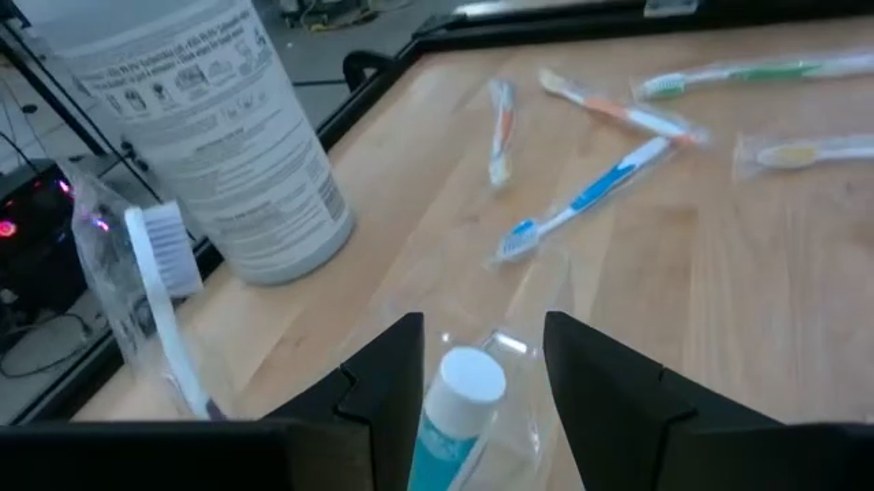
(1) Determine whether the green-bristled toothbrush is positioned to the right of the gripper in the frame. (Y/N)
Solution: Y.
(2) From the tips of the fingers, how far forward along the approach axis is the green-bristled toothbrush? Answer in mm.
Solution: Approx. 315 millimeters.
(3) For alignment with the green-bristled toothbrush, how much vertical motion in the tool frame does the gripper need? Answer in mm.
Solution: A correction of 59 millimeters up.
